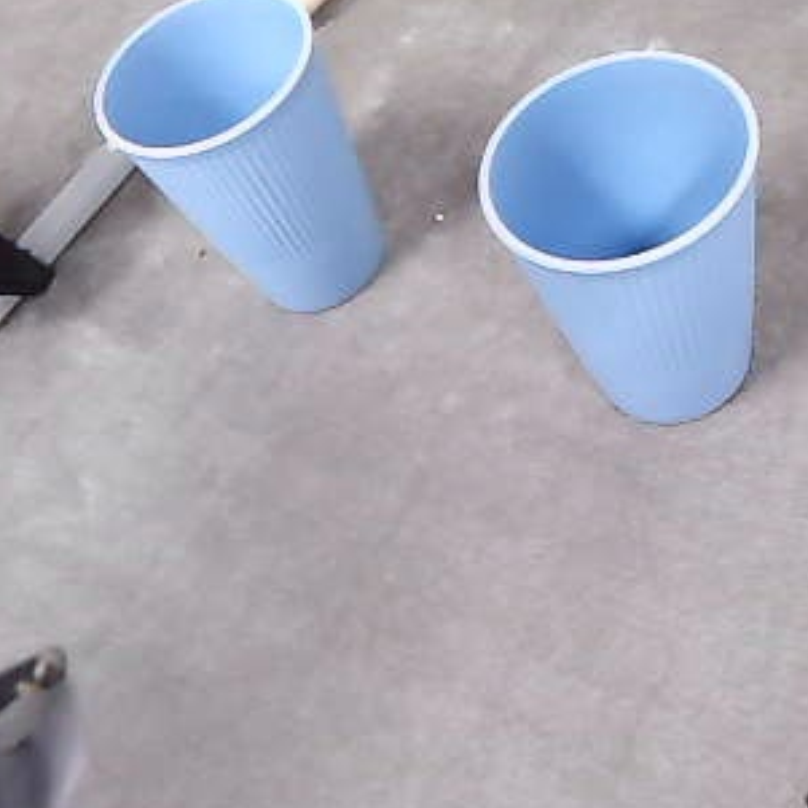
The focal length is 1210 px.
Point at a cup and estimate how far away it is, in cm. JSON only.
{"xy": [213, 95], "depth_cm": 46.4}
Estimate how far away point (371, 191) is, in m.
0.529
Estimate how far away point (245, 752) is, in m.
0.409
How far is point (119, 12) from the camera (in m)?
0.646
